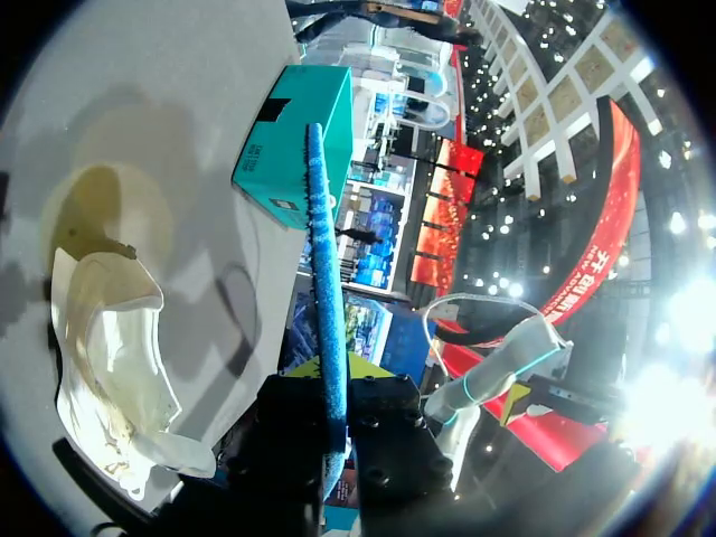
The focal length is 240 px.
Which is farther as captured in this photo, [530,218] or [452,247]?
[452,247]

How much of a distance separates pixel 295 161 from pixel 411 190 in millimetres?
6731

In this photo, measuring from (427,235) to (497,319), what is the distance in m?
3.08

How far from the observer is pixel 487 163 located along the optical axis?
19.721 feet

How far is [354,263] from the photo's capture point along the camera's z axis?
6764 millimetres

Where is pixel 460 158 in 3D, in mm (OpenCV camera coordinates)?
(3449, -3346, 6182)

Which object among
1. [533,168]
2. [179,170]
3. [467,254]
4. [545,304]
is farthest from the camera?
[467,254]

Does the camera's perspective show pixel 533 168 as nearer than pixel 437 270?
Yes

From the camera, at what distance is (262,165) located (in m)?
0.35

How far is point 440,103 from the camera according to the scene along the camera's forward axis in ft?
15.29

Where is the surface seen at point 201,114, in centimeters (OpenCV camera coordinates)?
(-19.4, -20.2, 22.0)

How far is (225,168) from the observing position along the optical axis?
1.059 ft

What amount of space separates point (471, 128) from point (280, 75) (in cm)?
827.7

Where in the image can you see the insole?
(324, 270)

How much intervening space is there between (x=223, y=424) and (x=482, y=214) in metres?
7.45

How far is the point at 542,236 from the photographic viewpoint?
4.05m

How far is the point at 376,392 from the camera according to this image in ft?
0.28

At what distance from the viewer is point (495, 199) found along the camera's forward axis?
574.0 centimetres

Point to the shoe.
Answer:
[105,358]
